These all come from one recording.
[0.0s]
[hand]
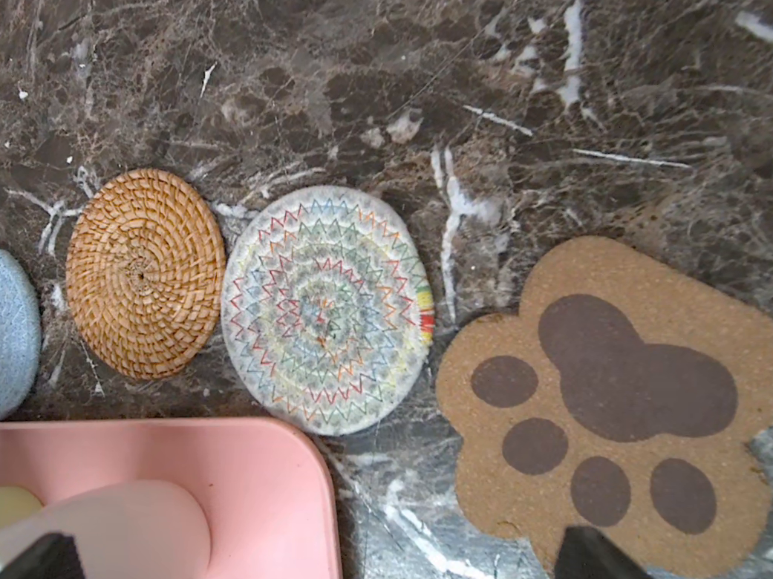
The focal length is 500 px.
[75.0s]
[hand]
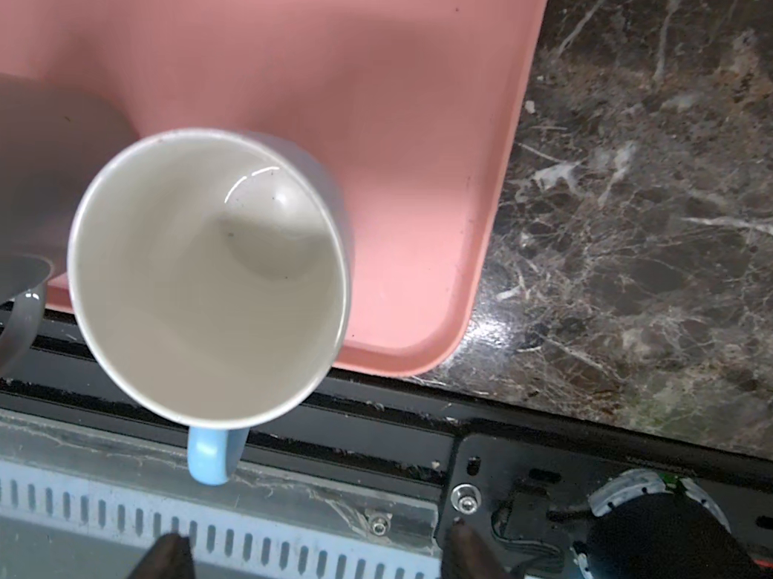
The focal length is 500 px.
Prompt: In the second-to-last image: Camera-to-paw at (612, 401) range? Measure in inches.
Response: It's about 7.5 inches away.

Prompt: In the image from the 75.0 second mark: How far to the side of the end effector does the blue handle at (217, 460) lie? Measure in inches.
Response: That's 1.4 inches left.

